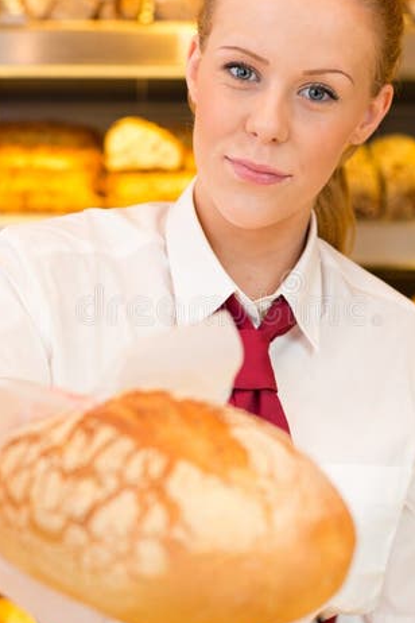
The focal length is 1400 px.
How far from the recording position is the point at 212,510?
1.71 feet

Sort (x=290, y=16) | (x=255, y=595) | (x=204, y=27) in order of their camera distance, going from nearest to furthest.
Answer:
1. (x=255, y=595)
2. (x=290, y=16)
3. (x=204, y=27)

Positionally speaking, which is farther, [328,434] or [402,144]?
[402,144]

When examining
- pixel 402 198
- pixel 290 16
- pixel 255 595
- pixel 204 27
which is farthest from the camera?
pixel 402 198

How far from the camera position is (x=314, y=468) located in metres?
0.55

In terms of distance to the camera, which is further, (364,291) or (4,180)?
(4,180)

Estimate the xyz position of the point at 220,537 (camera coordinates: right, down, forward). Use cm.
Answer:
(0, 8, 52)

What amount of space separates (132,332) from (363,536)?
0.93 ft

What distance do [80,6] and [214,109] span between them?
1.50 m

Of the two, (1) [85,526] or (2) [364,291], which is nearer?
(1) [85,526]

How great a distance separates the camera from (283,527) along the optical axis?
0.52 m

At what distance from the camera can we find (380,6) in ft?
3.61

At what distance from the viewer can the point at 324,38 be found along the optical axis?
2.91ft

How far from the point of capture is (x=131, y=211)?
1.33 metres

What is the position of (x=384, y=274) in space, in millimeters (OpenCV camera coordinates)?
(367, -77, 2891)

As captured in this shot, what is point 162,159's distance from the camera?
8.26ft

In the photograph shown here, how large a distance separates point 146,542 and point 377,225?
76.6 inches

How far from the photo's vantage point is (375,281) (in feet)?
4.53

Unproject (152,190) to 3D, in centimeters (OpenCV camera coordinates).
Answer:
(-10, -21, 245)

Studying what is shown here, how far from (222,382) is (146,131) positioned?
201 centimetres

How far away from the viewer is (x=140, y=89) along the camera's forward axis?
291 centimetres

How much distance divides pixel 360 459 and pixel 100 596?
0.71m

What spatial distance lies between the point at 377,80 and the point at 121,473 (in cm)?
72
